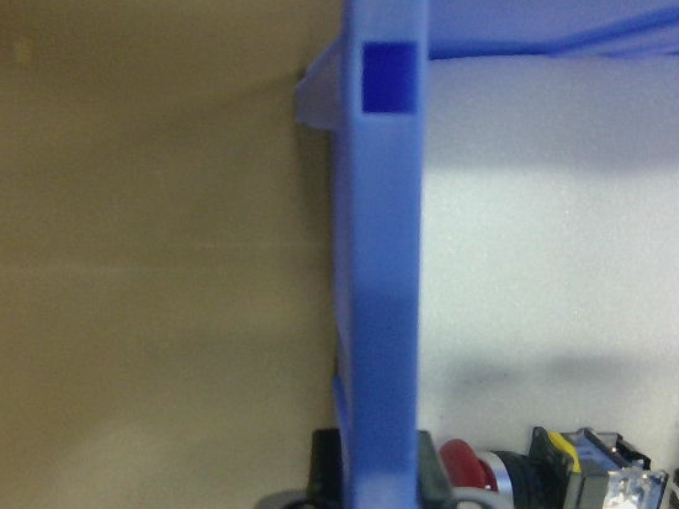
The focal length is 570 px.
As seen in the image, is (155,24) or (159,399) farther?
(159,399)

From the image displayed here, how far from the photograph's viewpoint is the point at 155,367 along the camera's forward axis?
0.234 metres

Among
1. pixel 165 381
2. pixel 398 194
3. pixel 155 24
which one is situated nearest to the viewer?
pixel 398 194

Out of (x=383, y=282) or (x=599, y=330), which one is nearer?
(x=383, y=282)

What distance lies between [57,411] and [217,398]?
0.214ft

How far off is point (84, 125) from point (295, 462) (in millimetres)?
164

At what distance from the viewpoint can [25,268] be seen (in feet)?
0.715

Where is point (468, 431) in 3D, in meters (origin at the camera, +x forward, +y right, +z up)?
(0.231, 0.052, -0.072)

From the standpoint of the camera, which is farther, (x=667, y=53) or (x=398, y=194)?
(x=667, y=53)

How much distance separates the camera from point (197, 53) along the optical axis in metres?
0.209

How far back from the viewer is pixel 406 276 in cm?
9.4

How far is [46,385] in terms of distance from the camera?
22.9cm

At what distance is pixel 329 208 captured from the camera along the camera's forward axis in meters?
0.227

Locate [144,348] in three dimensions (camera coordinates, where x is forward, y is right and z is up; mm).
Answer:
(231, -79, -38)

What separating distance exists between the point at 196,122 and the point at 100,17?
0.158 ft

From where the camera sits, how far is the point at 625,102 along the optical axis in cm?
21.0

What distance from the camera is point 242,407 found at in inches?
9.55

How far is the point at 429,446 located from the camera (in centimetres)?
14.4

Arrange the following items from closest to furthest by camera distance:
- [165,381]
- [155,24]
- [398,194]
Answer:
[398,194]
[155,24]
[165,381]

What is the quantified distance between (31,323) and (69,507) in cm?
8.4

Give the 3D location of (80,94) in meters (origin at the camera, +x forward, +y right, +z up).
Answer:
(0.207, -0.094, 0.058)

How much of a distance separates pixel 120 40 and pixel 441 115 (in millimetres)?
118

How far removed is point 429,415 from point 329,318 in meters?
0.056
